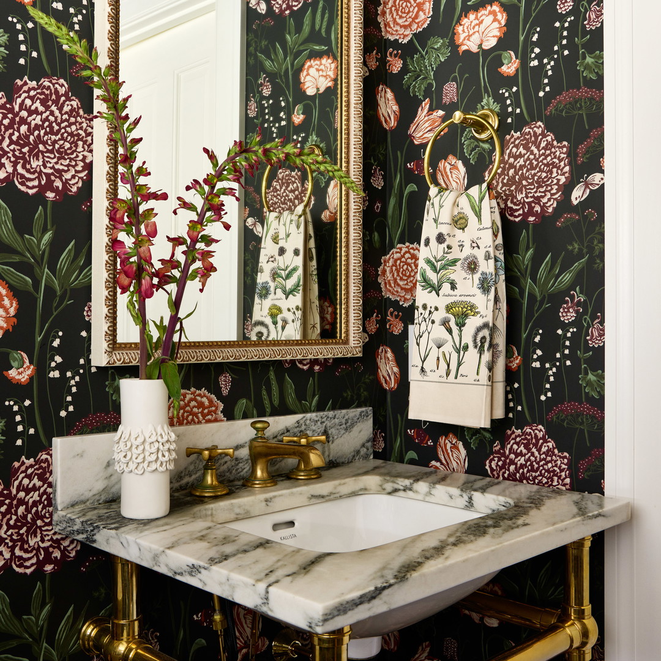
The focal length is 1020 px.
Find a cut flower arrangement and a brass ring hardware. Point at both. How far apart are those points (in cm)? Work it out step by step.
Cut flower arrangement: at (142, 214), depth ≈ 174.8 cm
Brass ring hardware: at (479, 131), depth ≈ 215.9 cm
Difference in the image plane ≈ 67.8 cm
Depth difference = 215.9 - 174.8 = 41.1 cm
Straight-line distance = sqrt(difference in the image plane^2 + depth difference^2) = sqrt(67.8^2 + 41.1^2) = 79.3 cm
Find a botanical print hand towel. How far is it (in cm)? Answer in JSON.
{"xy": [460, 313], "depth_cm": 208.6}
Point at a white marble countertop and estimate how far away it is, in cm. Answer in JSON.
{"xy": [360, 570], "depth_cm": 151.4}
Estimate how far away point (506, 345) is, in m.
2.117
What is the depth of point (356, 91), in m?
2.284
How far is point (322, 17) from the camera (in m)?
2.256
